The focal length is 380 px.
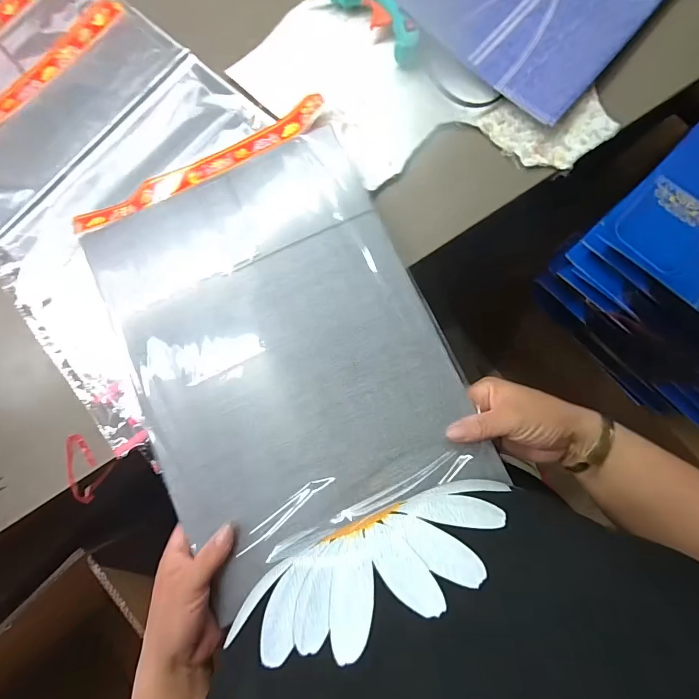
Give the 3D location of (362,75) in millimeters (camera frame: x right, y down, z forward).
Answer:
(14, -305, 425)

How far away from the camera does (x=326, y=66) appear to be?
42.6cm

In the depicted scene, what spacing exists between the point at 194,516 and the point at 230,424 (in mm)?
84

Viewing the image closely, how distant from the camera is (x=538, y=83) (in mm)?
396

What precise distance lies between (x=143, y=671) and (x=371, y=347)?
316mm

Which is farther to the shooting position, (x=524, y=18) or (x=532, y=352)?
(x=532, y=352)

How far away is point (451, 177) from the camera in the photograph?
0.41 metres

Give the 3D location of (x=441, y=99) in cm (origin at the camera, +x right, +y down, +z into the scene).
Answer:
(9.7, -26.7, 41.2)

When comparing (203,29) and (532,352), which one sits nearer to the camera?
(203,29)

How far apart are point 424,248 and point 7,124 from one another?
498 mm

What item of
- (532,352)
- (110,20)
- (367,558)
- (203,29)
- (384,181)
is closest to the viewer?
(367,558)

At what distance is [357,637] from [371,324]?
232 mm

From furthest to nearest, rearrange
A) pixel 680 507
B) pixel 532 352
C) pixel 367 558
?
1. pixel 532 352
2. pixel 680 507
3. pixel 367 558

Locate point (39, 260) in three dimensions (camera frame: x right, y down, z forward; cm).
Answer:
(-33.3, -9.5, 39.3)

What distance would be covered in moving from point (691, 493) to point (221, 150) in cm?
52.6

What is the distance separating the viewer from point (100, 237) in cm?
36.7

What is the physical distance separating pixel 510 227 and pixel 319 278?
61.0 cm

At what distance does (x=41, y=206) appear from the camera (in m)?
0.41

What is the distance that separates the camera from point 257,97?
41.9 centimetres

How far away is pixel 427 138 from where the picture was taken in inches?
16.02

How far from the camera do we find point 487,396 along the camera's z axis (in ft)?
1.16

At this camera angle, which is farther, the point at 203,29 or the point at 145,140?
the point at 203,29

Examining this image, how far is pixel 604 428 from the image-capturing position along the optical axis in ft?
1.08
